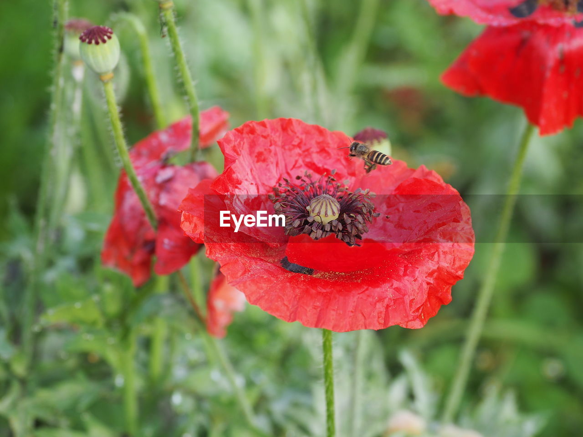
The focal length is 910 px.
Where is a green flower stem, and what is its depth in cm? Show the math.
Location: (487, 282)
Endpoints: (449, 419), (531, 126)
Span in the image = √((531 − 449)² + (419 − 126)²) = 304 px
Physical span ≈ 11.1 cm
Depth = focal length × physical span ÷ span in the image = 910 × 11.1 ÷ 304 = 33.2 cm
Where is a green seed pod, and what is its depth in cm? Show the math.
Location: (99, 49)
Endpoints: (93, 26), (106, 74)
Span in the image = √((106 − 93)² + (74 − 26)²) = 50 px
Physical span ≈ 1.3 cm
Depth = focal length × physical span ÷ span in the image = 910 × 1.3 ÷ 50 = 23.7 cm
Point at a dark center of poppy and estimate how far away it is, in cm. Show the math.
Location: (324, 208)
Endpoints: (269, 196), (378, 216)
Span in the image = √((378 − 269)² + (216 − 196)²) = 111 px
Physical span ≈ 3.1 cm
Depth = focal length × physical span ÷ span in the image = 910 × 3.1 ÷ 111 = 25.4 cm
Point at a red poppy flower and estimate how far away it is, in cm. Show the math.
Location: (331, 231)
Endpoints: (191, 189), (462, 272)
Span in the image = √((462 − 191)² + (272 − 189)²) = 283 px
Physical span ≈ 7.6 cm
Depth = focal length × physical span ÷ span in the image = 910 × 7.6 ÷ 283 = 24.4 cm
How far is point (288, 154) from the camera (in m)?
0.26
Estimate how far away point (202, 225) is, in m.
0.23
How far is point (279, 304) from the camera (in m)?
0.22
